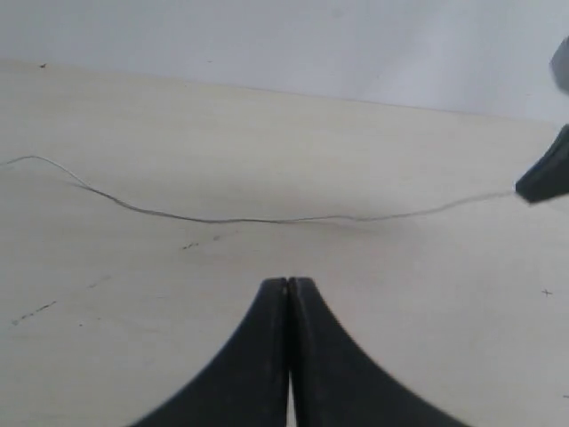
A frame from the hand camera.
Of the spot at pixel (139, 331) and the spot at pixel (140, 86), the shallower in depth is the spot at pixel (139, 331).
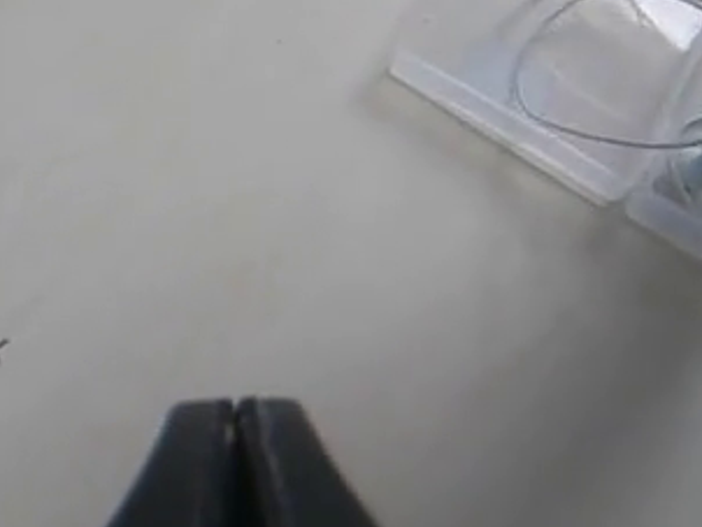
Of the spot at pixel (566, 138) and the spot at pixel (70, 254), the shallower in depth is the spot at pixel (70, 254).
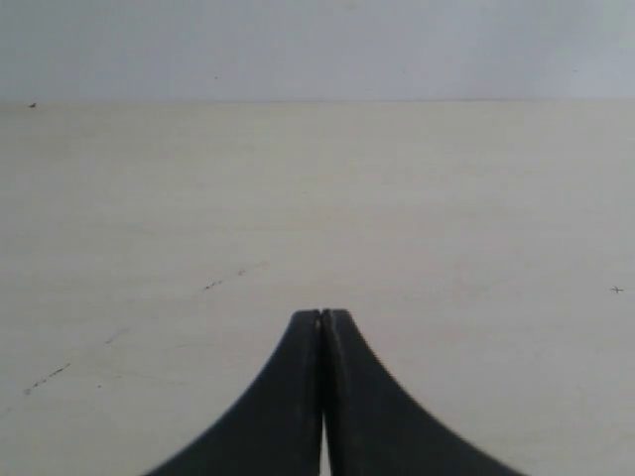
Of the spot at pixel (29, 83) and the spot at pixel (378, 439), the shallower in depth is the spot at pixel (378, 439).
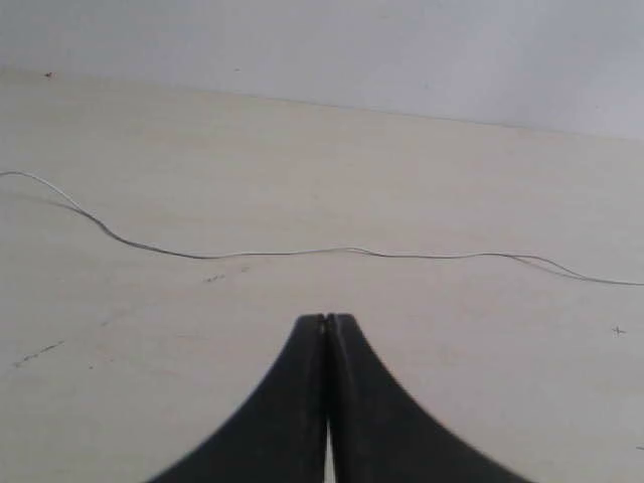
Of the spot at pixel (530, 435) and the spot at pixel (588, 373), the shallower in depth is the spot at pixel (530, 435).
